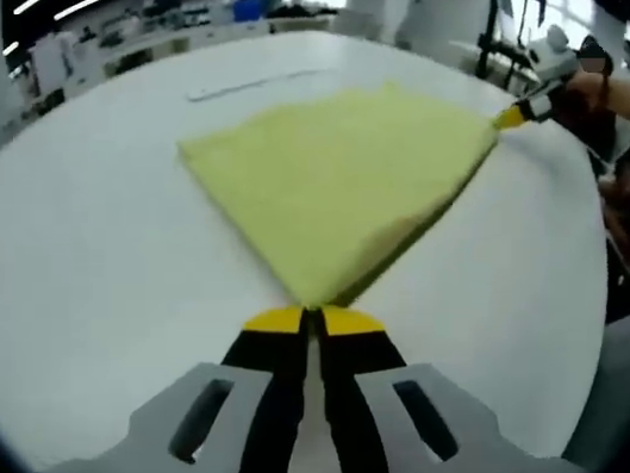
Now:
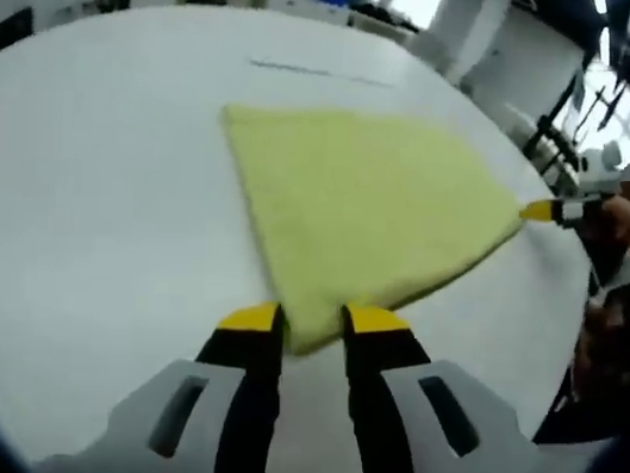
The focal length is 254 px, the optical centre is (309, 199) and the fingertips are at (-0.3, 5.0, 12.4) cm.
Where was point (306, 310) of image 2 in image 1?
[310, 284]
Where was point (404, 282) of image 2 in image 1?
[401, 221]
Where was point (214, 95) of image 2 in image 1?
[165, 140]
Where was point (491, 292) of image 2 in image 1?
[492, 204]
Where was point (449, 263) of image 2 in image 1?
[439, 191]
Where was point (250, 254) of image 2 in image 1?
[245, 259]
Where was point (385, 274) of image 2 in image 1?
[375, 225]
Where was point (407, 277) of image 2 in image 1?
[401, 216]
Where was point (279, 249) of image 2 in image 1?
[267, 243]
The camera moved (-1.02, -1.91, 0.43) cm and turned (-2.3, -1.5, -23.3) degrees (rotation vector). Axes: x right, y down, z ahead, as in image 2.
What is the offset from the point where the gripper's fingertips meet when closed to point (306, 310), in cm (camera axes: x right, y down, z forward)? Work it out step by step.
Match in image 1: (310, 284)
Lens distortion: small
With the camera's turn undone = (310, 284) rotated by (2.3, 1.5, 23.3) degrees = (285, 268)
Disparity in y = 268 − 310 = -42 px
Pixels from centre = 268 − 199 = 69 px
Depth = (focal length × move down − pixels from centre × move ahead) ÷ disparity = (254 × (-1.91) − 69 × 0.43) ÷ (-42) = (-485.14 − 29.67) ÷ (-42) = -514.81 ÷ (-42) = 12.3 cm
Right of the camera ≈ -0.2 cm
Down from the camera ≈ 5.7 cm
Offset = (right, down, depth) − fingertips = (-0.2, 5.7, 12.3) − (-0.3, 5.0, 12.4) = (0.1, 0.7, -0.1) cm
Is that point where the fingertips would close? yes
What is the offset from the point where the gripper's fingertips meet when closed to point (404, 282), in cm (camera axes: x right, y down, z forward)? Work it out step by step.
Match in image 1: (401, 221)
Lens distortion: too large to triangulate
Estimated depth ≈ 14.7 cm
Right of the camera ≈ 6.0 cm
Down from the camera ≈ 5.3 cm
Offset = (right, down, depth) − fingertips = (6.0, 5.3, 14.7) − (-0.3, 5.0, 12.4) = (6.3, 0.3, 2.3) cm
Is that point where the fingertips would close? no
